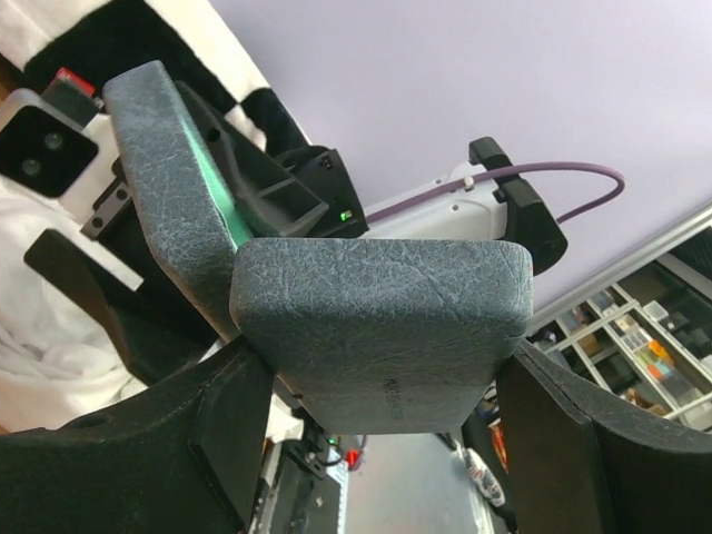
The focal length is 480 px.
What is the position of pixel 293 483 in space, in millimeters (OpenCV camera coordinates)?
(-69, 242, 538)

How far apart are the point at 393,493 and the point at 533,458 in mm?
682

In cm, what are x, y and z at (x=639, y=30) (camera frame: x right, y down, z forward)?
(45.3, -37.9, 73.1)

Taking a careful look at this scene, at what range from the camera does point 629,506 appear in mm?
57

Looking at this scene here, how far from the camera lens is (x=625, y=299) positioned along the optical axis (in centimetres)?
496.9

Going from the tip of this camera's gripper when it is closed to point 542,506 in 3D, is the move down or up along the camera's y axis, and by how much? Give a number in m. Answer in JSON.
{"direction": "down", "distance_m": 0.027}

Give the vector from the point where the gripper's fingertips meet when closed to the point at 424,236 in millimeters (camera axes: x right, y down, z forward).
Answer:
(47, -46, 253)

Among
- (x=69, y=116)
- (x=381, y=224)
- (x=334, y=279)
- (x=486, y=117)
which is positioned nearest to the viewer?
(x=334, y=279)

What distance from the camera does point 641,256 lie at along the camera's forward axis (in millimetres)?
862

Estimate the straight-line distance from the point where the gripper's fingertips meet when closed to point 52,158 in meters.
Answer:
0.219

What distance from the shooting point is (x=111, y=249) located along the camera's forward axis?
0.274 metres

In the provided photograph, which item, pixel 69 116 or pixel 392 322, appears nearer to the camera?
pixel 392 322

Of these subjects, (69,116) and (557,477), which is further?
(69,116)

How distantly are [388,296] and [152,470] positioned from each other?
0.164 ft

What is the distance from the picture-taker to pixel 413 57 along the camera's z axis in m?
0.764

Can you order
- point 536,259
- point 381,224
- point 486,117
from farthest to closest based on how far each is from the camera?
point 486,117 > point 536,259 > point 381,224

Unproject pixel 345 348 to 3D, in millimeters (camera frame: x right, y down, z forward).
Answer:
(-2, 19, 112)

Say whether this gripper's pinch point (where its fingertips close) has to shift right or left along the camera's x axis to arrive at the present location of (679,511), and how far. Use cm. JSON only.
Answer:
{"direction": "right", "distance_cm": 2.5}

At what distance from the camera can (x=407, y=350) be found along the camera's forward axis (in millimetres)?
112

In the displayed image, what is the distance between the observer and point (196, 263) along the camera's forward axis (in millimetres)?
132

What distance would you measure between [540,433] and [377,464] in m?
0.685

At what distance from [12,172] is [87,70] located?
30.4cm

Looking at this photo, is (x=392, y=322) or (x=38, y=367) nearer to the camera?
(x=392, y=322)

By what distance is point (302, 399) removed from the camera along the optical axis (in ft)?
0.485

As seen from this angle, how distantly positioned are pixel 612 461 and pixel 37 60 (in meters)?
0.596

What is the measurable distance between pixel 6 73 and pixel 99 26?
0.133 metres

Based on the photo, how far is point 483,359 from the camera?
0.373 feet
